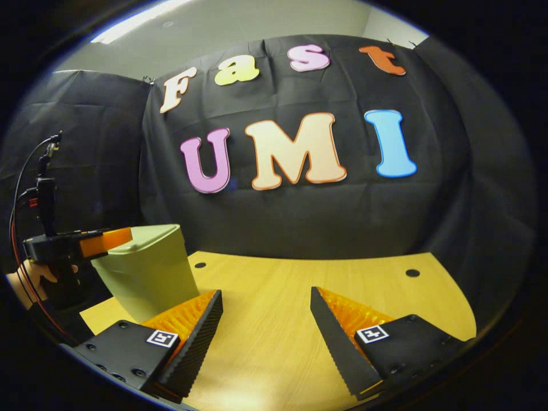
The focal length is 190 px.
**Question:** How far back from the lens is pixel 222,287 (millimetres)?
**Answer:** 525 millimeters

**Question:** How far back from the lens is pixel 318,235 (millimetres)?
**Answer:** 667 millimeters

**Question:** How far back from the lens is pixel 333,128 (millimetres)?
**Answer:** 576 millimeters

